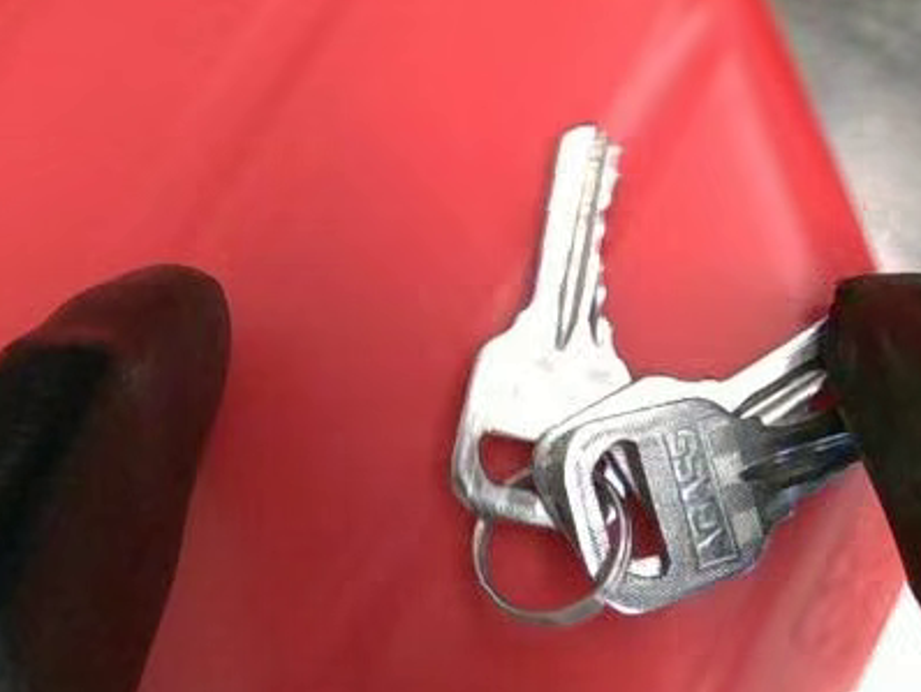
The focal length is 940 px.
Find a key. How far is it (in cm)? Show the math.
Pixel: (720, 454)
Edges: (664, 379), (747, 570)
Size in the image = √((747 − 664)² + (570 − 379)²) = 208 px
Physical size ≈ 2.1 cm
Depth = focal length × physical size ÷ size in the image = 940 × 2.1 ÷ 208 = 9.5 cm
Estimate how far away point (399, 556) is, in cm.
10.1
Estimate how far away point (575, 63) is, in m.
0.12
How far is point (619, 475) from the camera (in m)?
0.10
